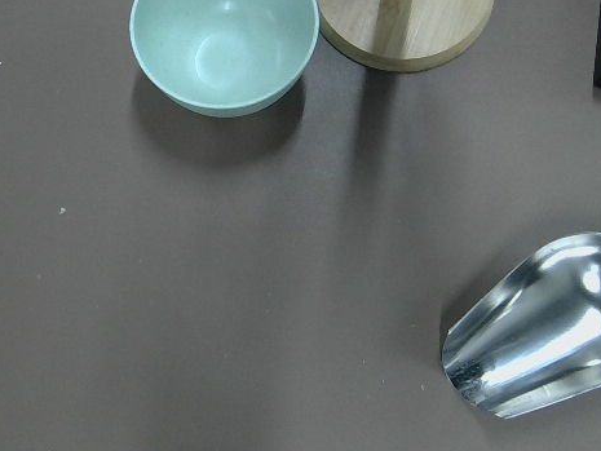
Operator: How far does the camera sit from pixel [549, 5]?
Robot: 502mm.
Operator: What's the z-distance of pixel [521, 409] from the camera?
Robot: 400mm.
Operator: What depth would a depth sensor at the camera report for pixel [412, 257]?
Robot: 447mm.
